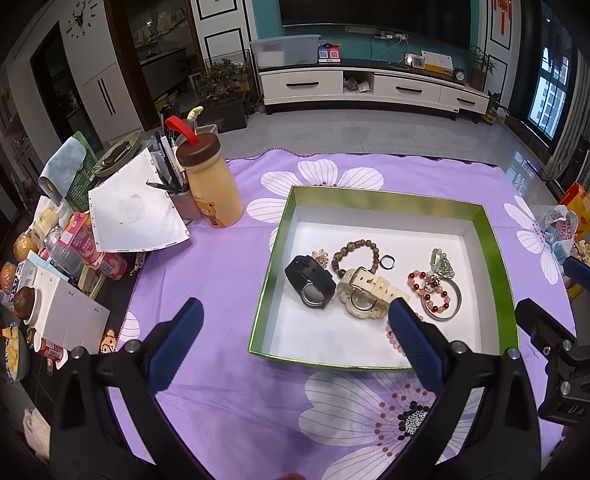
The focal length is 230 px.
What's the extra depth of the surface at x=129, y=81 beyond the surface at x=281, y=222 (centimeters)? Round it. 119 centimeters
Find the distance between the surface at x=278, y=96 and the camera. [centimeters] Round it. 149 centimeters
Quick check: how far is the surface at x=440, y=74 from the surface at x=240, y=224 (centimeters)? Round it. 214 centimeters
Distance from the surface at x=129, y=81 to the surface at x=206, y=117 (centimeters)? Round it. 126 centimeters
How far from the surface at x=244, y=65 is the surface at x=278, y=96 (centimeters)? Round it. 42 centimeters
